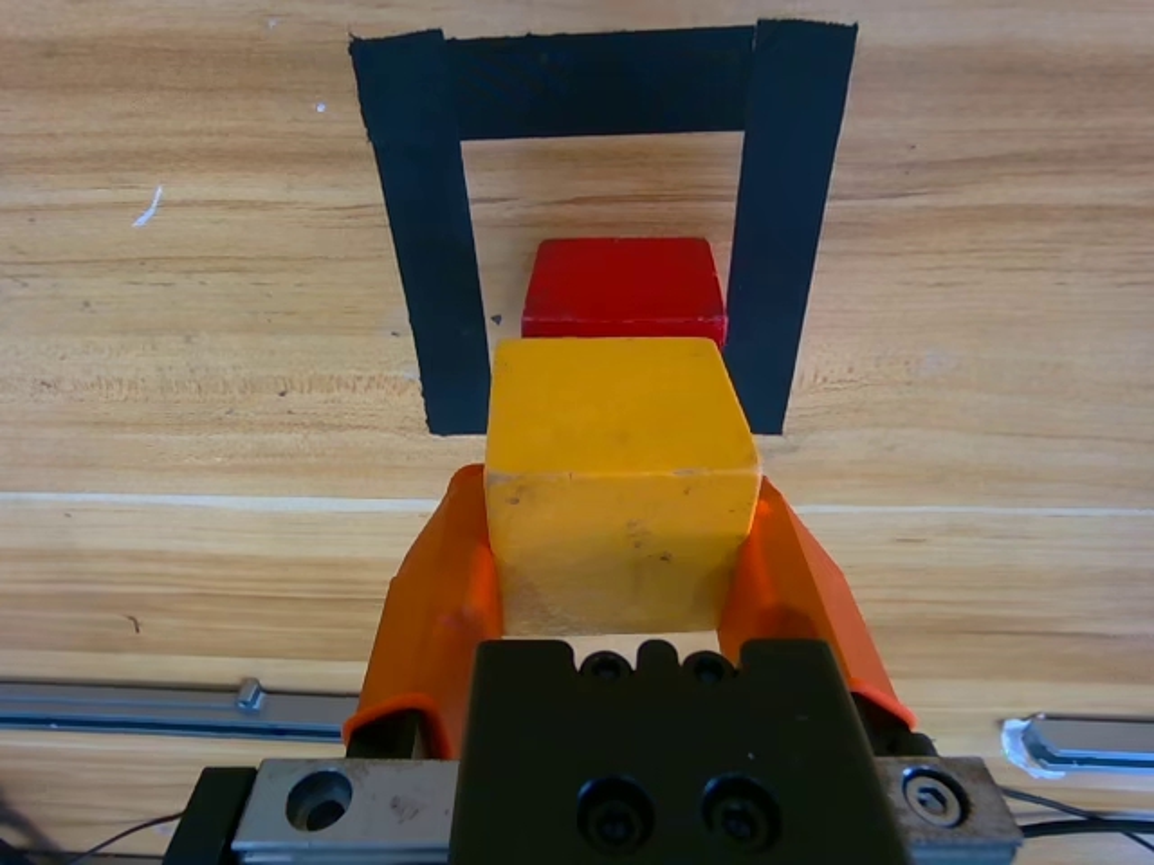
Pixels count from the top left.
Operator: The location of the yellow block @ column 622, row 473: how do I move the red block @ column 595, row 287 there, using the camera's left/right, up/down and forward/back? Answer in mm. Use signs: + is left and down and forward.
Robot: [-3, 37, -42]
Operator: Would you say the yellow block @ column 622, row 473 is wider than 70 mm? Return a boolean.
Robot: false
